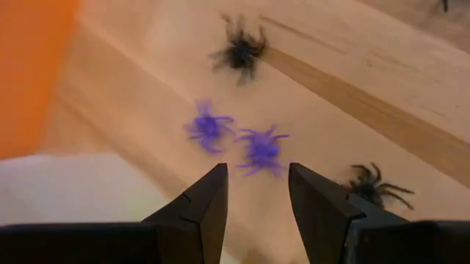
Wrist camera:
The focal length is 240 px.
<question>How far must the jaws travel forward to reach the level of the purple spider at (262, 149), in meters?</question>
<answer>0.026 meters</answer>
